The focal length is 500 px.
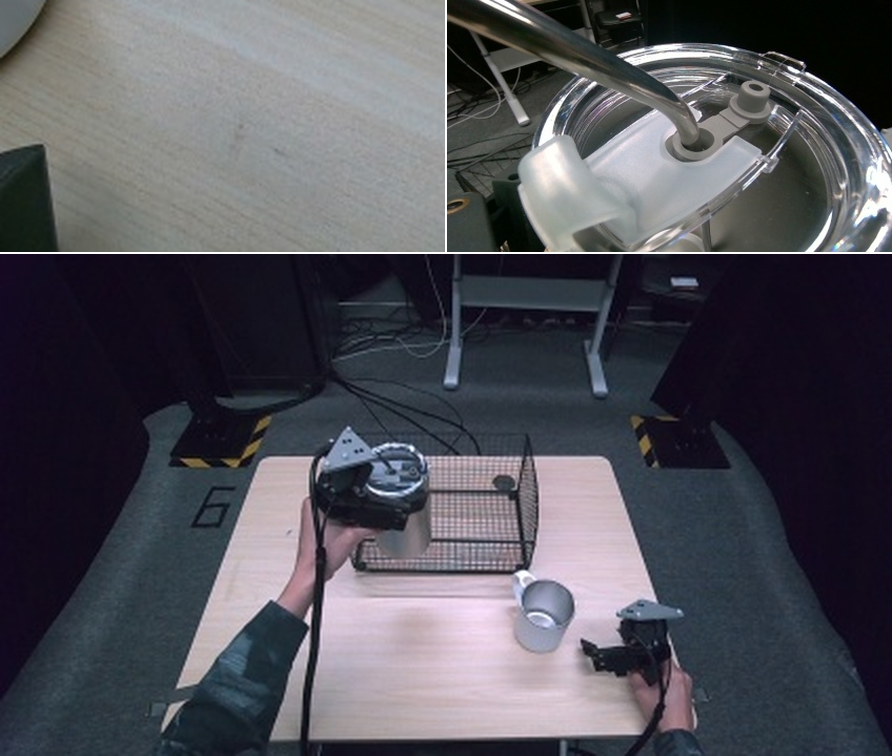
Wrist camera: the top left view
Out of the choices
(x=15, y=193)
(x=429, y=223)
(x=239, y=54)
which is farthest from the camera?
(x=239, y=54)

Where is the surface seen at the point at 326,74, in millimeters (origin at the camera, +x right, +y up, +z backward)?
(25, 12, -116)

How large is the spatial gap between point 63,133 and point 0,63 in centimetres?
2.6

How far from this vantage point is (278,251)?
0.10 m

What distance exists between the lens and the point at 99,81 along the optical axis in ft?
0.39

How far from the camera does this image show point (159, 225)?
102mm

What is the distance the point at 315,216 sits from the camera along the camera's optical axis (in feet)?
0.33

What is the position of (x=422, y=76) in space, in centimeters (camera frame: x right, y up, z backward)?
(4.7, 1.2, -11.4)

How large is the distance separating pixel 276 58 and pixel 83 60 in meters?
0.05

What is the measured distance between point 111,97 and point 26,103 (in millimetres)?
19

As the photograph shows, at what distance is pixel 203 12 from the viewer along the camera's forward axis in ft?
0.41

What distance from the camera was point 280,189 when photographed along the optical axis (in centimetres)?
10.4

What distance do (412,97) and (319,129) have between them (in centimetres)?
2.3

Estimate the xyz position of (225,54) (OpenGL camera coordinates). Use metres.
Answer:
(0.001, 0.017, -0.120)

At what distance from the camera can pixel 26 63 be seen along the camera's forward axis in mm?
122

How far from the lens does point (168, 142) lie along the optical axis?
110 mm

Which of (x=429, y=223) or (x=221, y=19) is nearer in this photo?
(x=429, y=223)

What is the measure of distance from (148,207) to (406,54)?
2.75 inches

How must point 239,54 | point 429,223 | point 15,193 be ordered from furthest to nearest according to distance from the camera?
1. point 239,54
2. point 429,223
3. point 15,193

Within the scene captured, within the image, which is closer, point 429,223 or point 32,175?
point 32,175

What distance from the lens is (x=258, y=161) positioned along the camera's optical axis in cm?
10.7

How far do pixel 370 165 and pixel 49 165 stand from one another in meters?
0.07

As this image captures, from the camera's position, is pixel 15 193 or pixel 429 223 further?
pixel 429 223
